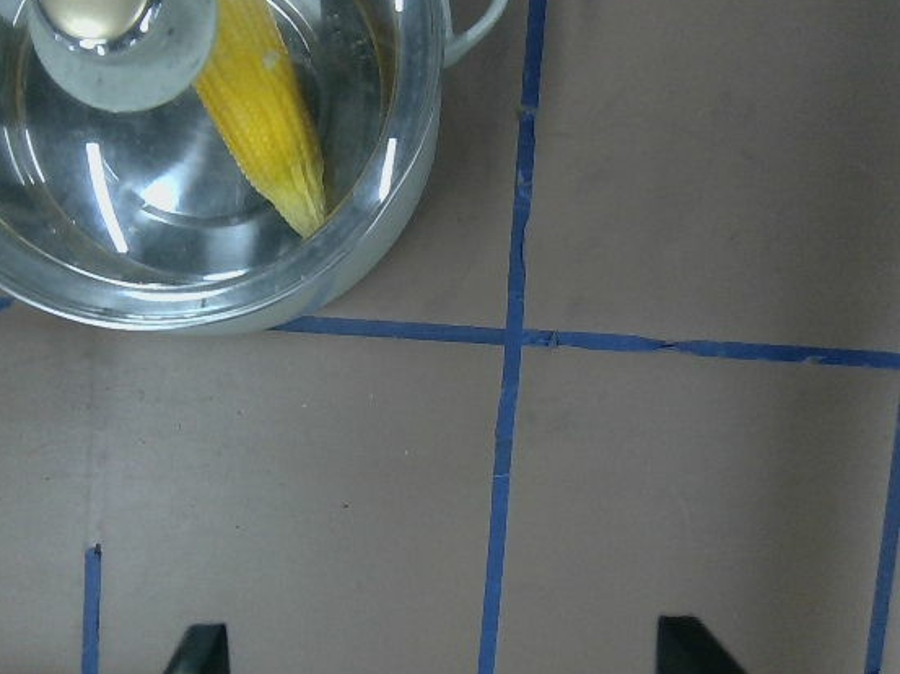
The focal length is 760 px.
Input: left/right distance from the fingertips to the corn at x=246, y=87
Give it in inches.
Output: Left 3.0 in.
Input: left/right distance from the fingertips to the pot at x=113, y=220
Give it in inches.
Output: Left 6.1 in.
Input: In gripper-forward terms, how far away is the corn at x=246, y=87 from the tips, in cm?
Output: Approximately 20.7 cm.
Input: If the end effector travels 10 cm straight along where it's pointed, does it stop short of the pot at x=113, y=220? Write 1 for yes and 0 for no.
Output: 1
